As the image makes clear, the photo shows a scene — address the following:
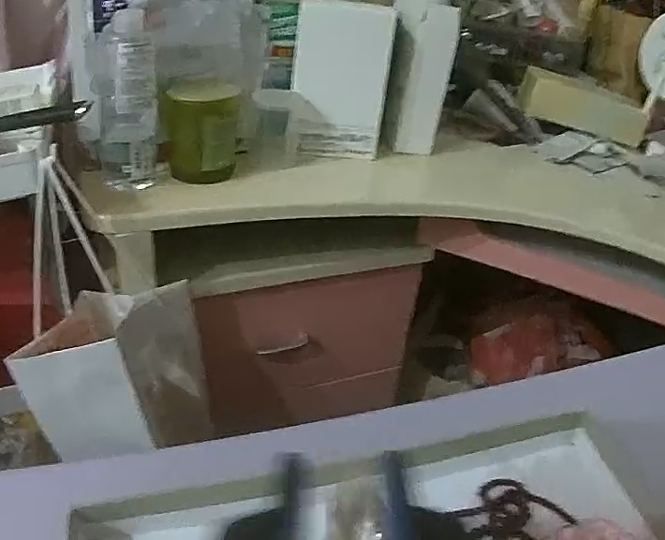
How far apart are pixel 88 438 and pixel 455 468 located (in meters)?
0.391

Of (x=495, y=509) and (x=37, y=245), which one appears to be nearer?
(x=495, y=509)

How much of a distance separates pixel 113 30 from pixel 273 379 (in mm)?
465

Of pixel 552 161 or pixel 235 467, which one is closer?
pixel 235 467

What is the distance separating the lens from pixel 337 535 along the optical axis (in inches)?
10.39

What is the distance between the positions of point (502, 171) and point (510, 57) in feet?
0.972

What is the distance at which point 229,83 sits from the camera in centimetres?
60.6

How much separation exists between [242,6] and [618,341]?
820 mm

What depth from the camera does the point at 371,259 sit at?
69.5cm

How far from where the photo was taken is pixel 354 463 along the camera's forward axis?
0.915ft

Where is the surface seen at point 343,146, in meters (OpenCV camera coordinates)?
(0.013, -0.149, 0.685)

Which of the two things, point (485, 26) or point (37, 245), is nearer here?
point (37, 245)

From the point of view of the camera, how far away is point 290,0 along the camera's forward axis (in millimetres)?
637

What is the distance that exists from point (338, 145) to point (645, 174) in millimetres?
500

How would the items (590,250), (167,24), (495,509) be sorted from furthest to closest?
(590,250), (167,24), (495,509)

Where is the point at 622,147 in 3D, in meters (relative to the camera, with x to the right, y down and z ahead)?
(0.476, -0.214, 0.856)

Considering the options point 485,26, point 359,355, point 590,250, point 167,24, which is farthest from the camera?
point 485,26

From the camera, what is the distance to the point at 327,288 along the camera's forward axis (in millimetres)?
692

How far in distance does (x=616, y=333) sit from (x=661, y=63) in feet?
1.611

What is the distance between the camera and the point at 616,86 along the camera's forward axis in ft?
3.094

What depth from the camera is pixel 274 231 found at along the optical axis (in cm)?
70.3

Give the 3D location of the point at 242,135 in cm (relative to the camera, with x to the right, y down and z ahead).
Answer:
(-10.4, -15.7, 64.8)

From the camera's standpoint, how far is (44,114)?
0.473m
